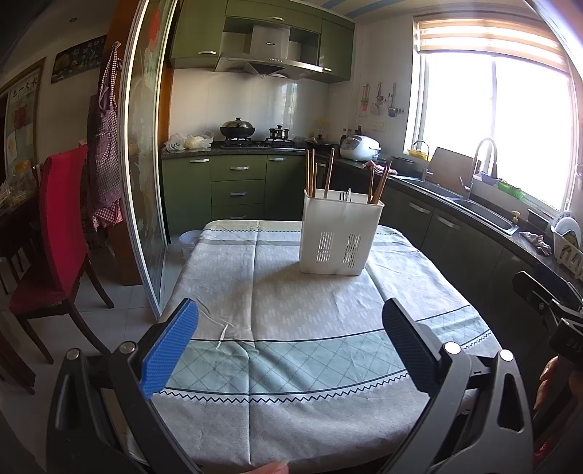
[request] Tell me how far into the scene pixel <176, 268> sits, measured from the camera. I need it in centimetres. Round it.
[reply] 152 cm.
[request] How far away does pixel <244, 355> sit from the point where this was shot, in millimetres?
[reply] 268 mm.
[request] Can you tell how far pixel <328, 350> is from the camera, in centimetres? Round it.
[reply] 29 cm.
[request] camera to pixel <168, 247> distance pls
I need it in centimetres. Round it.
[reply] 175 cm.
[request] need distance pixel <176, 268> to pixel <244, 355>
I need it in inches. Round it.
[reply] 58 in.
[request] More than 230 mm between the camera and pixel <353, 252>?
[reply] Yes.
